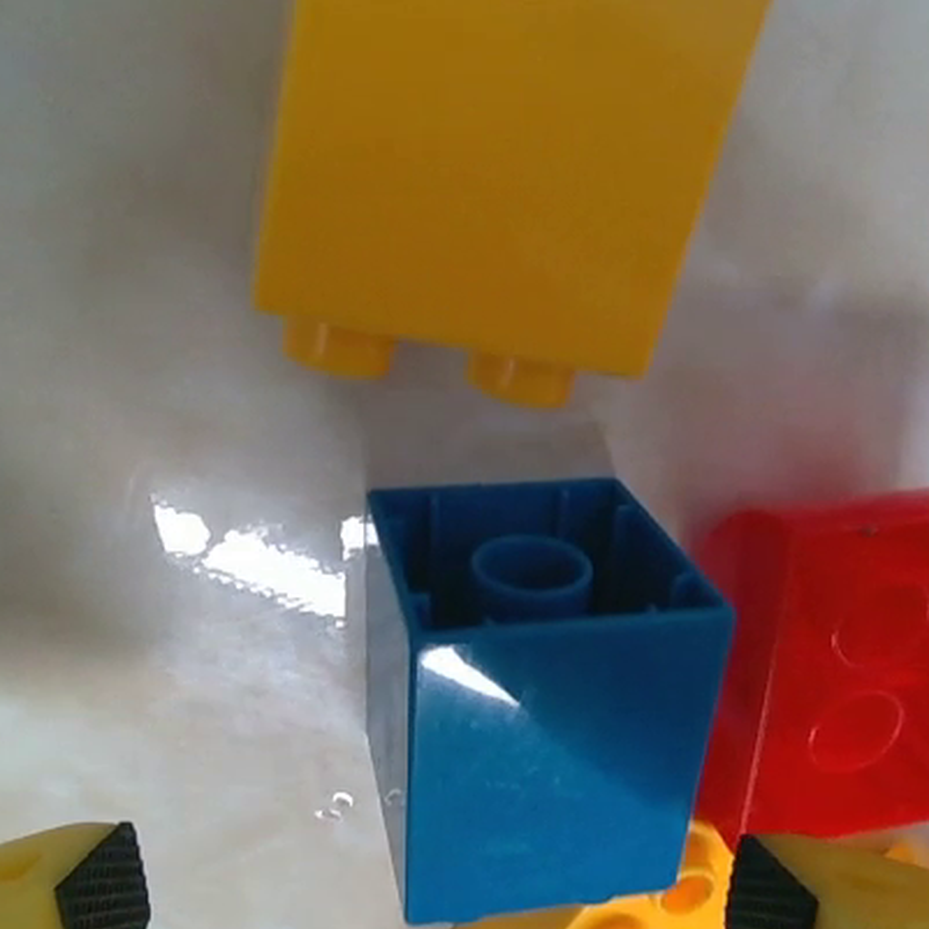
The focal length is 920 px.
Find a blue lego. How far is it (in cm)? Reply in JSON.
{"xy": [538, 696], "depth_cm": 8.6}
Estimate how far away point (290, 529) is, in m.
0.109
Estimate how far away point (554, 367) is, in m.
0.073
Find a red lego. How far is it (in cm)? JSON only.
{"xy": [874, 661], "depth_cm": 10.6}
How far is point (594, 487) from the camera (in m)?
0.108
